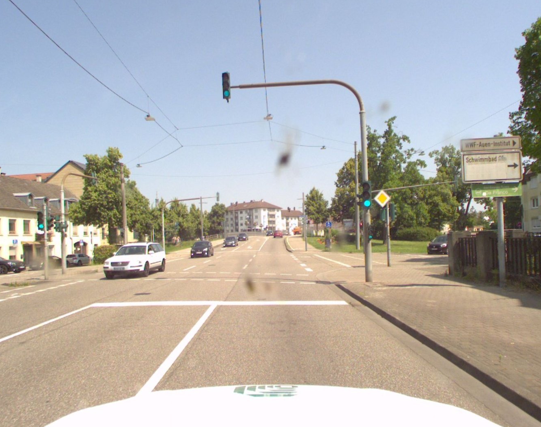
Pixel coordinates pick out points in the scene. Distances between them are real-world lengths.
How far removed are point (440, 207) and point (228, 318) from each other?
72075 millimetres

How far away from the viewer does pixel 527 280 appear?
9633 mm

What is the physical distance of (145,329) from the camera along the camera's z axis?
6580mm

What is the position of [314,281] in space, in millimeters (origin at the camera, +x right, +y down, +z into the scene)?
(1538, 2358, 13736)

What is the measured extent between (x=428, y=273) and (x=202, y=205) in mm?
51842

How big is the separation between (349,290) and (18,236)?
141ft

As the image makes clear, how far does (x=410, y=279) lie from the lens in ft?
42.9

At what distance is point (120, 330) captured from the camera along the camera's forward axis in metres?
6.46

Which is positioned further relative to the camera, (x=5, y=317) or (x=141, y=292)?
(x=141, y=292)

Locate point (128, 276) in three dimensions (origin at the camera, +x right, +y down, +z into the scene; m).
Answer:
(-6.45, 2.80, 17.57)

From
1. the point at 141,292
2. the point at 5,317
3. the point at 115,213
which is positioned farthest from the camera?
the point at 115,213

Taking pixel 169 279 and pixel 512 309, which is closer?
pixel 512 309

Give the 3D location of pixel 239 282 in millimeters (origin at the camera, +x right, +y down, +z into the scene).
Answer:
(-1120, 2384, 13711)

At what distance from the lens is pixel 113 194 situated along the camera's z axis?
130 feet

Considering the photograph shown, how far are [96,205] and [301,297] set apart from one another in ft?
113

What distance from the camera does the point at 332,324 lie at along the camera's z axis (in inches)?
268

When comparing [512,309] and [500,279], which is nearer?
[512,309]

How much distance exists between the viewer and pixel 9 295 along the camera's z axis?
474 inches

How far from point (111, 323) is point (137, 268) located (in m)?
9.70

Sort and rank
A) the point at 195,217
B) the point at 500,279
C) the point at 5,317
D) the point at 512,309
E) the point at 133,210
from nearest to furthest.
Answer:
the point at 512,309 → the point at 5,317 → the point at 500,279 → the point at 133,210 → the point at 195,217

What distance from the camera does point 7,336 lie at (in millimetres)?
6235

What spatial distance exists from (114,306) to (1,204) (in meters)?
40.0

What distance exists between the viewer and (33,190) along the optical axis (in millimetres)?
50493
